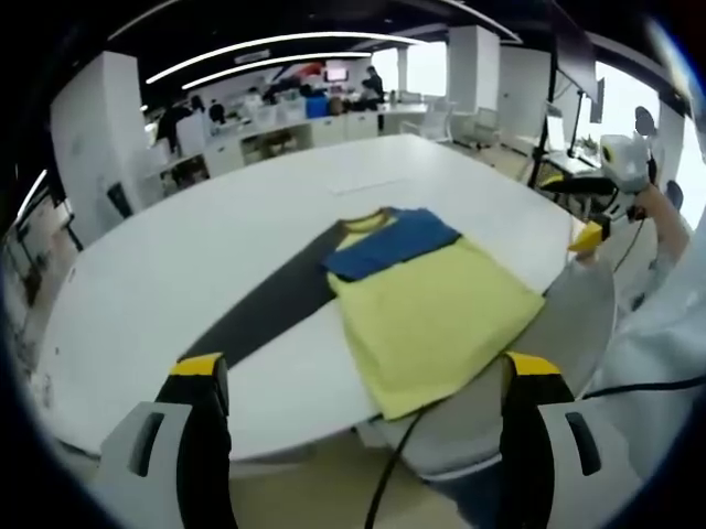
depth offset the white worktop near (199, 265) relative to the dark template near (276, 298):
7.7 centimeters.
distance from camera to the yellow-and-blue garment near (425, 298):
38.9 centimeters.
the table near (166, 276) depth from viewpoint:
45.1 centimeters.
more distant: point (166, 302) or point (266, 213):
Point (266, 213).
point (328, 112) distance from viewpoint:
225.2 centimeters.
closer to viewer point (405, 200) vs point (434, 245):
Point (434, 245).
measured depth of point (554, 213):
61.1 centimeters.
